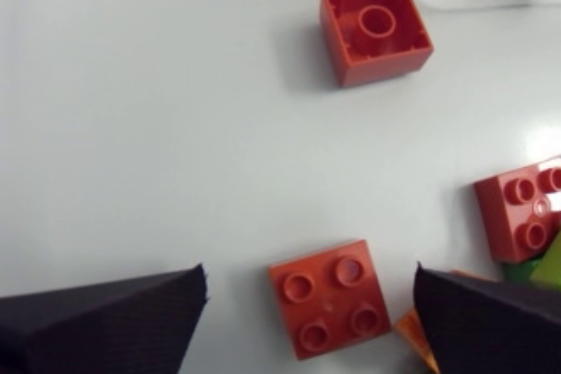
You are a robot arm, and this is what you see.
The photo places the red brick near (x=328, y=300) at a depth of 112 mm.
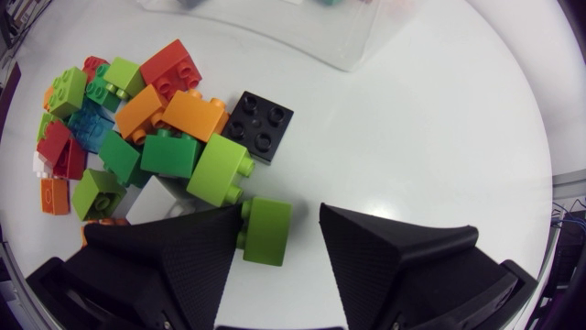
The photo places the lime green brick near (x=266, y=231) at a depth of 91 mm.
